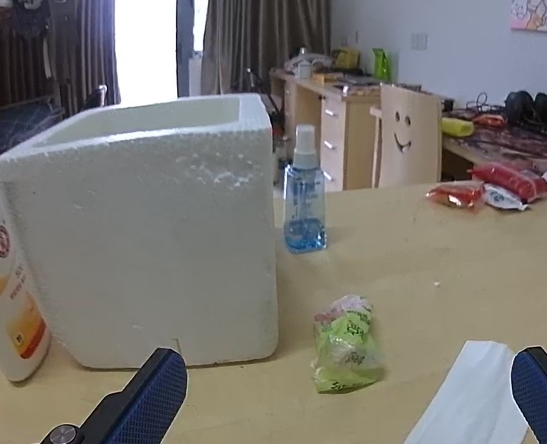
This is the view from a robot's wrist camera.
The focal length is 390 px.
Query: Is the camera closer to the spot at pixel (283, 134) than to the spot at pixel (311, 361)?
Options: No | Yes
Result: No
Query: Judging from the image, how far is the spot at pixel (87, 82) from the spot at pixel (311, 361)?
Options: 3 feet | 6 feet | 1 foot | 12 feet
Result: 12 feet
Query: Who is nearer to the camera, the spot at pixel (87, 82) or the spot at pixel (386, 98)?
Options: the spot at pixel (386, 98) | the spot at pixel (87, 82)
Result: the spot at pixel (386, 98)
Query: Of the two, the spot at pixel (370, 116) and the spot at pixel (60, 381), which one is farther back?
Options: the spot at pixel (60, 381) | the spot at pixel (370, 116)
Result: the spot at pixel (370, 116)
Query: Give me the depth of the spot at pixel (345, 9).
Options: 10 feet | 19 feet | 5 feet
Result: 10 feet
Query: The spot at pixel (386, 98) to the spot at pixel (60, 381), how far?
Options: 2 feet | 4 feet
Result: 4 feet
